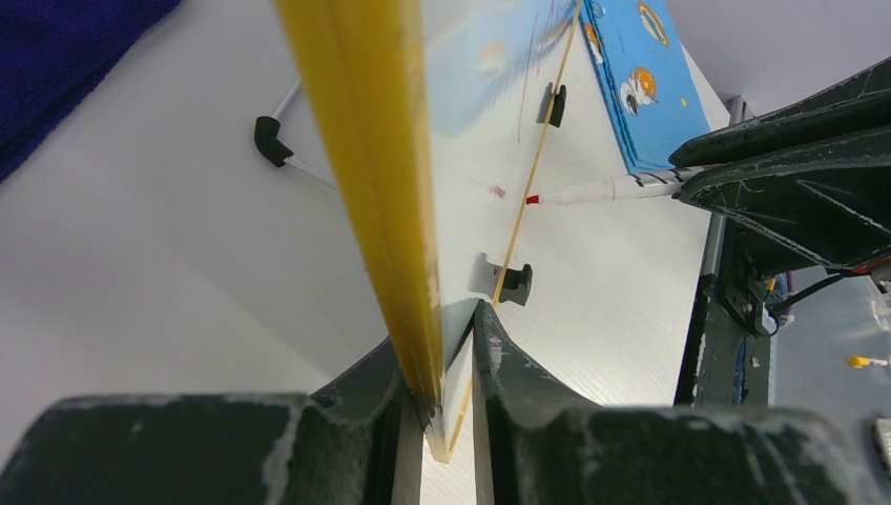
<question>How far must the arm move sideways so the gripper is aligned with the marker at (644, 184), in inches?</question>
<answer>3.0 inches right, approximately.</answer>
<question>How far forward until the jaws are level with the marker at (644, 184), in inches?</question>
<answer>2.0 inches in the pointing direction.</answer>
